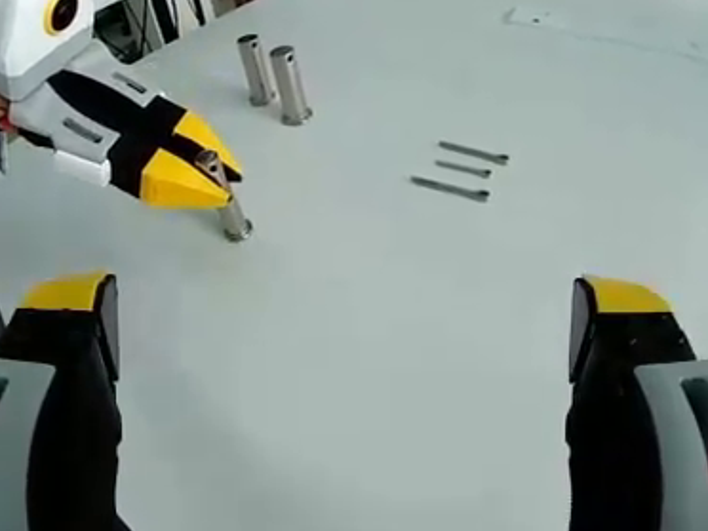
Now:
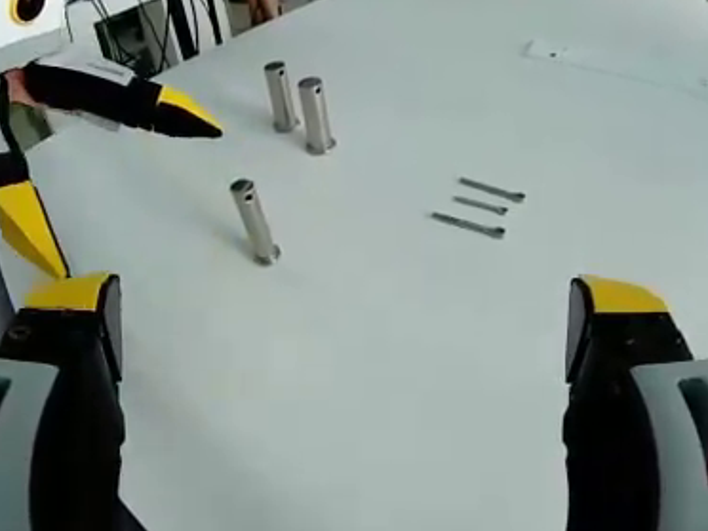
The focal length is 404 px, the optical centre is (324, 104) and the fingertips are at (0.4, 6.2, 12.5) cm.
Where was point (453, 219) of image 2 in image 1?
[434, 183]
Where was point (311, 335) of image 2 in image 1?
[288, 311]
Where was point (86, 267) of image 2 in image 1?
[63, 253]
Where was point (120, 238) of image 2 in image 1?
[97, 223]
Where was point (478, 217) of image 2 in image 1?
[460, 181]
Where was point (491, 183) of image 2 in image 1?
[474, 146]
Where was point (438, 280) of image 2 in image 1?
[419, 247]
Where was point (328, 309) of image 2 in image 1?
[305, 283]
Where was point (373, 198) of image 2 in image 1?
[351, 166]
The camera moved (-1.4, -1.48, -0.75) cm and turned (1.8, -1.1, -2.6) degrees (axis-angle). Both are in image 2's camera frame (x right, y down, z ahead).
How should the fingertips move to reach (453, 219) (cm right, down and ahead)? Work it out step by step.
Same point in image 1: (434, 183)
Lens distortion: too large to triangulate
Depth by eye: about 25.5 cm
Right of the camera: about 8.7 cm
Down from the camera: about 7.8 cm
Offset = (right, down, depth) - fingertips = (8.7, 7.8, 25.5) - (0.4, 6.2, 12.5) = (8.3, 1.6, 13.0) cm
Would the fingertips close on that exact spot? no
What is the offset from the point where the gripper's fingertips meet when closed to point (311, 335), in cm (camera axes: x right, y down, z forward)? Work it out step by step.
Same point in image 1: (288, 311)
Lens distortion: too large to triangulate
Depth by eye: about 19.4 cm
Right of the camera: about -0.7 cm
Down from the camera: about 12.6 cm
Offset = (right, down, depth) - fingertips = (-0.7, 12.6, 19.4) - (0.4, 6.2, 12.5) = (-1.1, 6.4, 6.9) cm
Would the fingertips close on that exact spot? no
